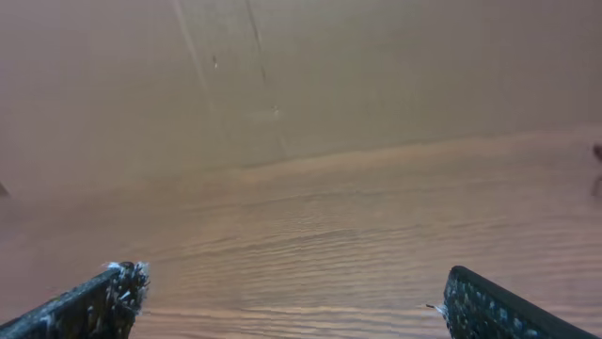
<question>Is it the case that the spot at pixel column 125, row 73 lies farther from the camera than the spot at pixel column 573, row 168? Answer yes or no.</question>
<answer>Yes</answer>
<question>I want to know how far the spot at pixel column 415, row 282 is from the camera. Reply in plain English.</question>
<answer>The camera sees the spot at pixel column 415, row 282 at a depth of 309 mm.</answer>
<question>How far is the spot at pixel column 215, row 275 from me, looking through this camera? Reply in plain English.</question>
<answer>Seen from the camera, the spot at pixel column 215, row 275 lies at a depth of 382 mm.</answer>
